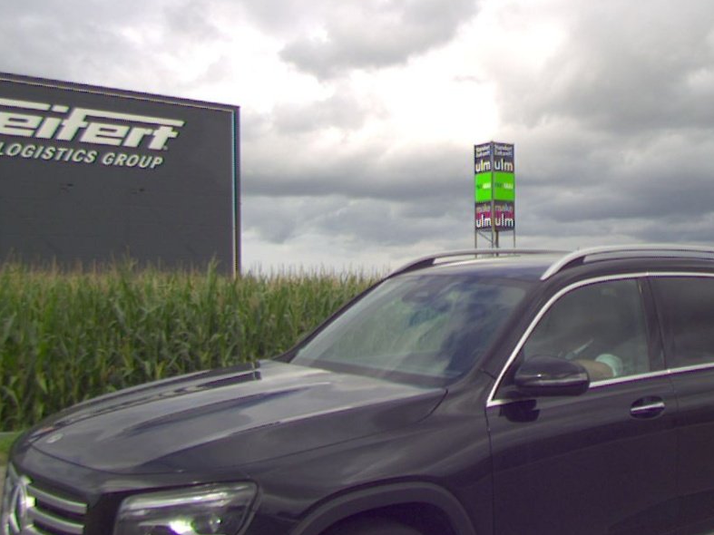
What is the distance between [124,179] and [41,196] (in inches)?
201

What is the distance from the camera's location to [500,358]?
536 centimetres

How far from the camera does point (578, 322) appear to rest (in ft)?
17.5

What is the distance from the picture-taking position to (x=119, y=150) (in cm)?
5937

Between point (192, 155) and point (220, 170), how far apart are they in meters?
2.13

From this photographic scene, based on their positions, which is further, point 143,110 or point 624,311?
point 143,110

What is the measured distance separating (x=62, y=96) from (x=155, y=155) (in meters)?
6.39

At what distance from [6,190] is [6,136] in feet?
10.0

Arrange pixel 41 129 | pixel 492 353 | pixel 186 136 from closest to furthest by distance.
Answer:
pixel 492 353 → pixel 41 129 → pixel 186 136

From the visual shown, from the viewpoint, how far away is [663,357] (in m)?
3.69

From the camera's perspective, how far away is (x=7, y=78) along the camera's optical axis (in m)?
55.9

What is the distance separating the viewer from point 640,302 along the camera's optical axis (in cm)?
448

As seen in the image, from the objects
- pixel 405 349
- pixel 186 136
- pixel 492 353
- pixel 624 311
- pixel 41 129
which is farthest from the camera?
pixel 186 136

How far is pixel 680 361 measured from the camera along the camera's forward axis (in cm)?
404

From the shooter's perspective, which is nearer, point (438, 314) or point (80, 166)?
point (438, 314)

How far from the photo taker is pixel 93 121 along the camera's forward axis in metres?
58.6

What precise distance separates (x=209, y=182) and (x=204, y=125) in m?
3.68

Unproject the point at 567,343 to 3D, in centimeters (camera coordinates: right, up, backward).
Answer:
(127, -44, -529)

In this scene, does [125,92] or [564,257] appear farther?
[125,92]

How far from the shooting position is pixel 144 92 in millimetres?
60411

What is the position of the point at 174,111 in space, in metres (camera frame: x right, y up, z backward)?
(-11.62, 9.77, -61.36)

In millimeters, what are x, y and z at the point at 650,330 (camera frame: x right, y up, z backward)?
(1505, -312, -4459)

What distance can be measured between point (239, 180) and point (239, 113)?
4480 millimetres
